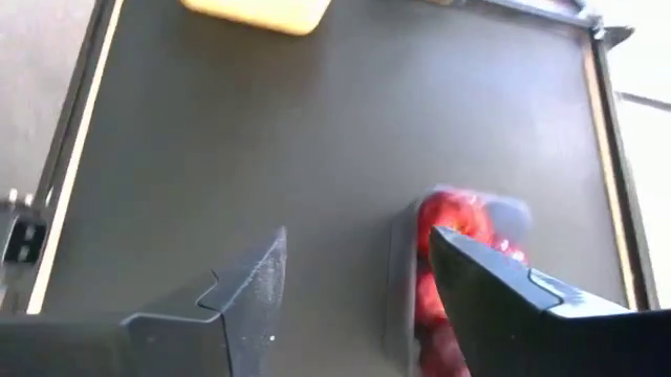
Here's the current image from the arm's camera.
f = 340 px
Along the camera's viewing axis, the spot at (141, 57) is 40.1 centimeters out.
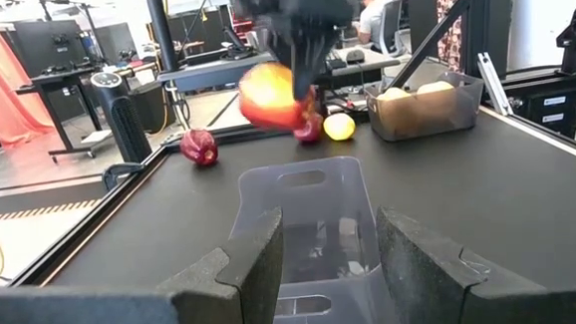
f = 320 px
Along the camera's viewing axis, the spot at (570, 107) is 76.8 centimeters out.
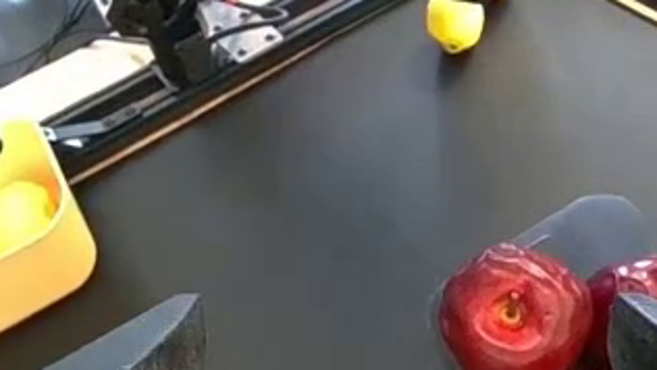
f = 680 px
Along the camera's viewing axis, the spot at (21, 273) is 47.5 centimeters out.
